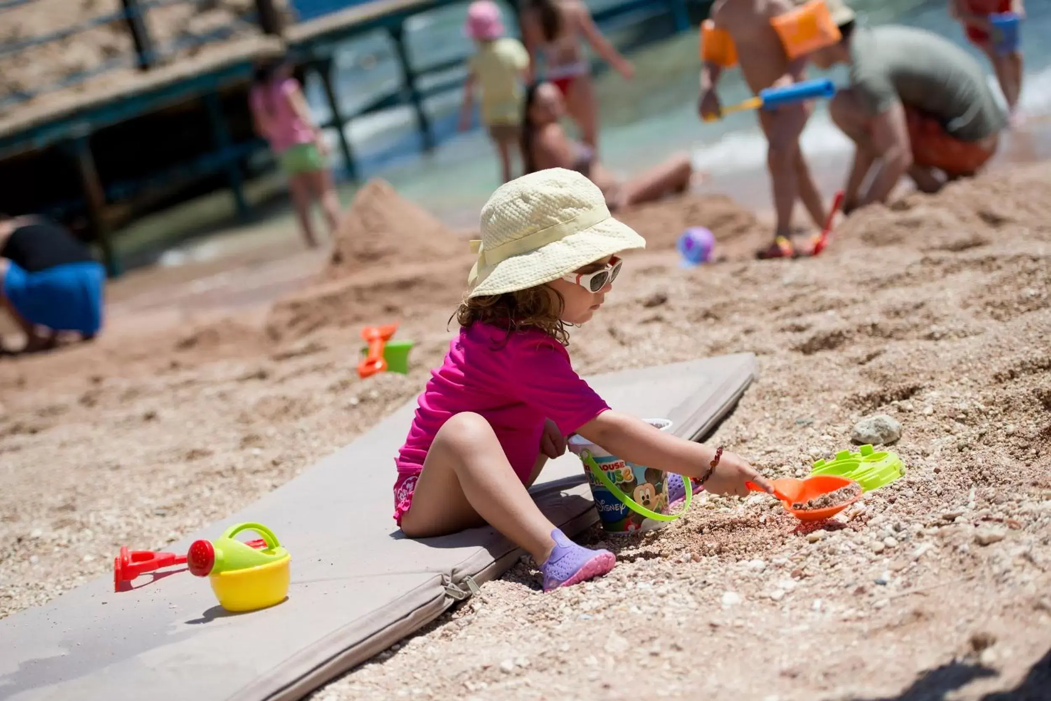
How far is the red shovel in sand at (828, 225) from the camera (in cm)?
474.2
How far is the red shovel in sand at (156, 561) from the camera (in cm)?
258.2
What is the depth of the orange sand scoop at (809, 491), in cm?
246.9
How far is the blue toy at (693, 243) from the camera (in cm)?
521.1
